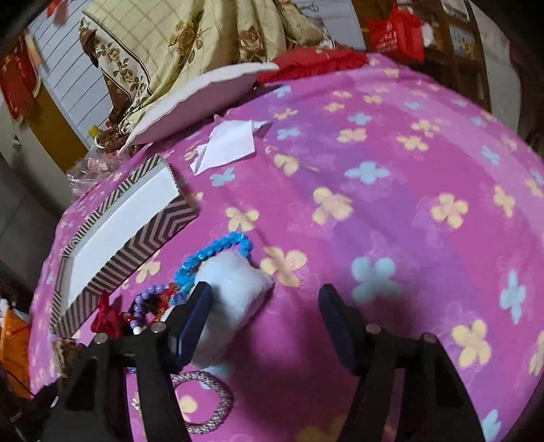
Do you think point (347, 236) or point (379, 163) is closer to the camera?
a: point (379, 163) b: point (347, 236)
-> b
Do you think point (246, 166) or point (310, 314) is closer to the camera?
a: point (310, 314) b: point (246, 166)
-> a
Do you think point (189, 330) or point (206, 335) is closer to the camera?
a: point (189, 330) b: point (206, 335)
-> a
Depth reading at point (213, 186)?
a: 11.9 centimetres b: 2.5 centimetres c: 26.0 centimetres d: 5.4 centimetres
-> c
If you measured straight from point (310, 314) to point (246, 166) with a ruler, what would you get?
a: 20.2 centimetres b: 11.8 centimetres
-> a
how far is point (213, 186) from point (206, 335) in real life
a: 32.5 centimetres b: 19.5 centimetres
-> b
